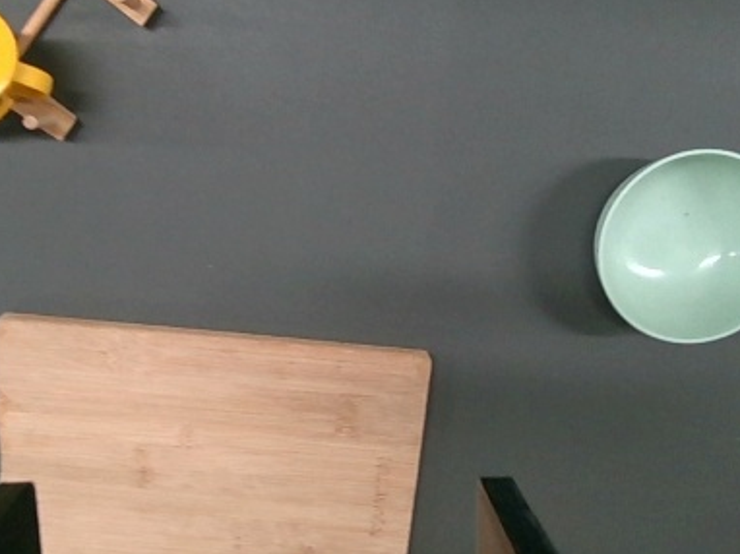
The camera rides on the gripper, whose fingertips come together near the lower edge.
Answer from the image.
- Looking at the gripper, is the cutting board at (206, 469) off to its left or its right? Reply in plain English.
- In the photo, the cutting board at (206, 469) is found to the left of the gripper.
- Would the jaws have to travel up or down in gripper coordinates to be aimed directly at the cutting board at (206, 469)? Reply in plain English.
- To aim directly at the cutting board at (206, 469), the end effector must shift, in its own frame, down.
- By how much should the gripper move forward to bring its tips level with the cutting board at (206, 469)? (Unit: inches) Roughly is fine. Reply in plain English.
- Depth-wise, along the approach, the cutting board at (206, 469) lies in front of the fingers by 16 inches.
